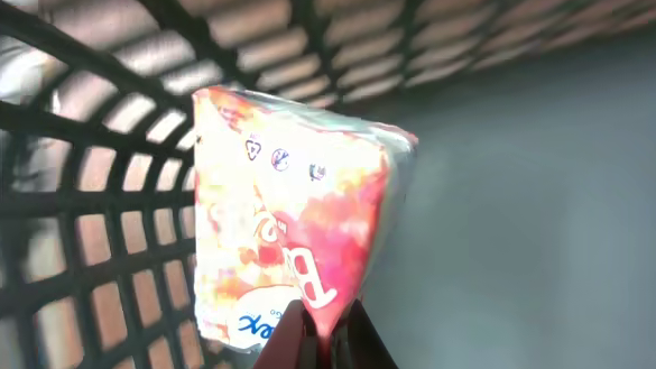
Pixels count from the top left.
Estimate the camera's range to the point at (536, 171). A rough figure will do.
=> ~22 cm
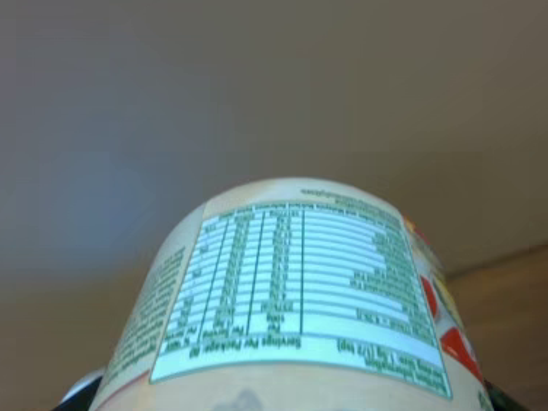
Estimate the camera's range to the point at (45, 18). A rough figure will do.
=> ~18 cm
